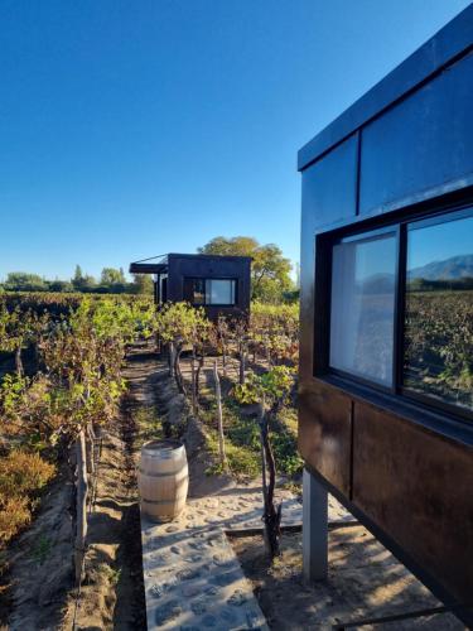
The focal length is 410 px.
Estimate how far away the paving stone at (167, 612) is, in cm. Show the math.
Opposite edges: (155, 621), (181, 608)
Real size ≈ 28.9 cm
Apparent size = √((181 − 155)² + (621 − 608)²) = 29 px
Distance from the camera = focal length × real size / apparent size = 410 × 28.9 / 29 = 408.6 cm
